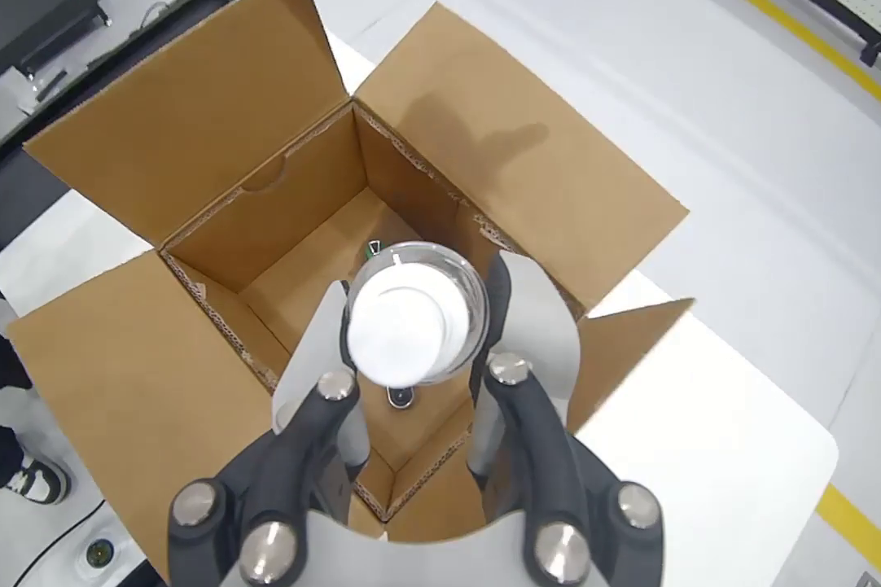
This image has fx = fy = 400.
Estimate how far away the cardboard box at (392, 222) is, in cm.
30.6
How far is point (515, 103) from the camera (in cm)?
34.6
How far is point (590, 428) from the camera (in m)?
0.458
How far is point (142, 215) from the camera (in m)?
0.318
